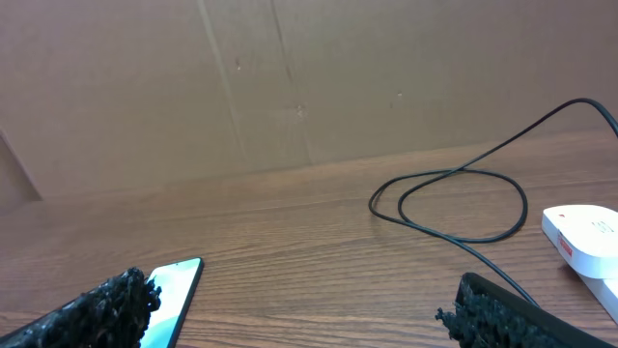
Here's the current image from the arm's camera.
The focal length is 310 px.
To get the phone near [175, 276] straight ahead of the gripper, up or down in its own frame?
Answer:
Down
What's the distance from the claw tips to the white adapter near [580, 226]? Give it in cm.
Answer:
32.0 centimetres
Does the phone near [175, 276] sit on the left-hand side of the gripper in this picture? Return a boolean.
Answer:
True
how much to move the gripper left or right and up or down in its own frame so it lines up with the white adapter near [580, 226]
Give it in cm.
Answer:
Right by 25.4 centimetres, down by 9.4 centimetres
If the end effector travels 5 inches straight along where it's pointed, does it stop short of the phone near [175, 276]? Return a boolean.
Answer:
True
